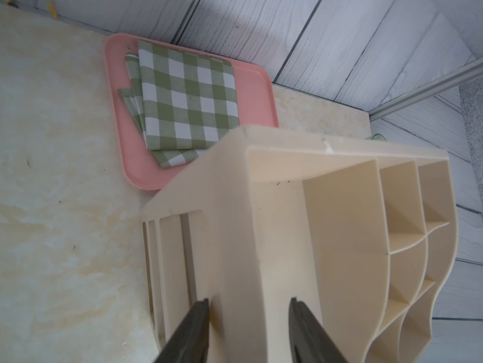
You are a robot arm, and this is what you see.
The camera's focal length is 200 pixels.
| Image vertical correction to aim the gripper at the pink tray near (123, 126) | up |
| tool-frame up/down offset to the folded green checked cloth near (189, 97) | 66mm up |
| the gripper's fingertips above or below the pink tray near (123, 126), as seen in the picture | below |
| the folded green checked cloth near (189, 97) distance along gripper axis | 299mm |
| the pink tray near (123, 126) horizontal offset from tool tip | 171mm to the left |
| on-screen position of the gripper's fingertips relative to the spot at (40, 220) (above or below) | below |
